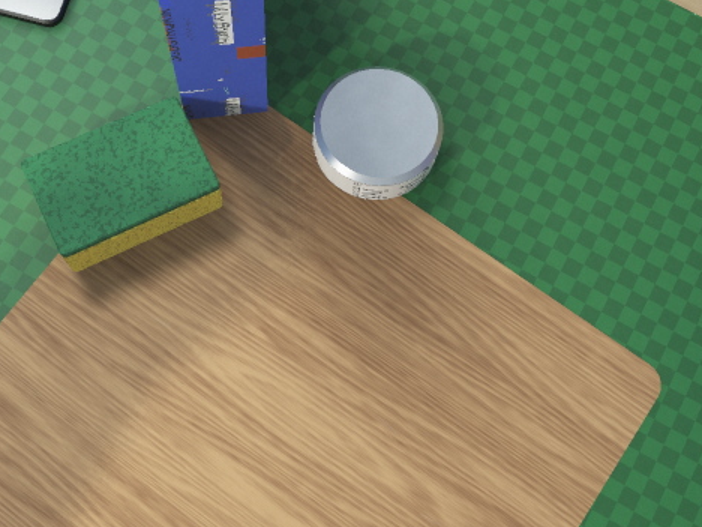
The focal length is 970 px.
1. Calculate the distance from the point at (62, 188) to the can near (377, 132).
203mm
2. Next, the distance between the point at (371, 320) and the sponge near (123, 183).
180mm
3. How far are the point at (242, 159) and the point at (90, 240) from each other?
121mm
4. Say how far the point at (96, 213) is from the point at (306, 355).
159mm
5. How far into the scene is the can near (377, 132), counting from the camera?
630mm
